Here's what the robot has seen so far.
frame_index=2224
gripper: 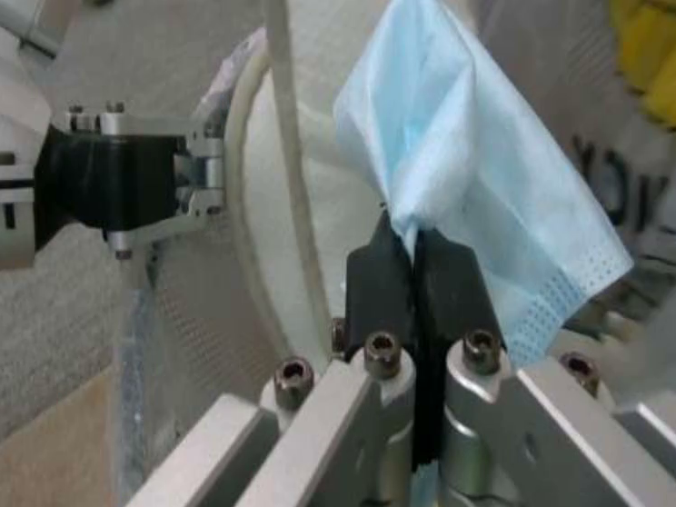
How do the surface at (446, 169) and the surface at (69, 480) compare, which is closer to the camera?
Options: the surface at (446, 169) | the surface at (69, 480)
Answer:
the surface at (446, 169)
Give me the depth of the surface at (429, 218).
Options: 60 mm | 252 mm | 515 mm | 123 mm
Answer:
123 mm
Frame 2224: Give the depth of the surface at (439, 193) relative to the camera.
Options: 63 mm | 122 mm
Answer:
122 mm
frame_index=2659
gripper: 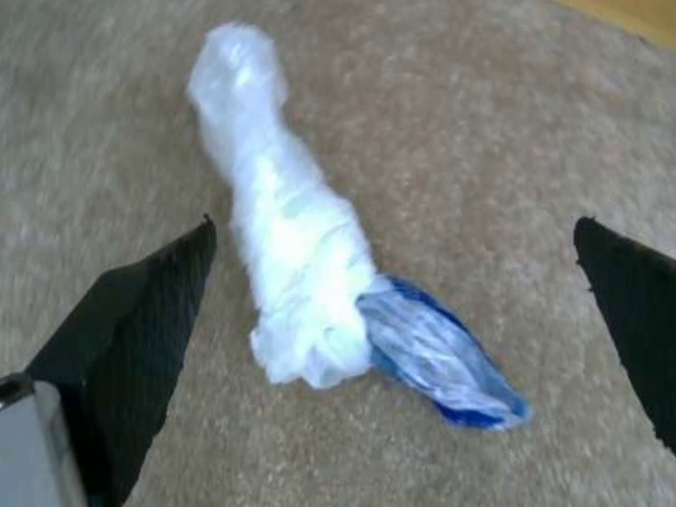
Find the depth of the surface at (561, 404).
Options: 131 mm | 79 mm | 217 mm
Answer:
217 mm
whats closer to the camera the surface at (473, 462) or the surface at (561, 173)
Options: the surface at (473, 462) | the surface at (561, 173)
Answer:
the surface at (473, 462)
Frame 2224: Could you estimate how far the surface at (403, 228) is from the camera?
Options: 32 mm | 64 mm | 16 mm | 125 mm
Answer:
125 mm
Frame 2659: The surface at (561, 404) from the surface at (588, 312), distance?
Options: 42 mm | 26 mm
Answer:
42 mm
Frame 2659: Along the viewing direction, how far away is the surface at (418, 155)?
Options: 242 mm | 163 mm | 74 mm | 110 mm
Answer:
242 mm
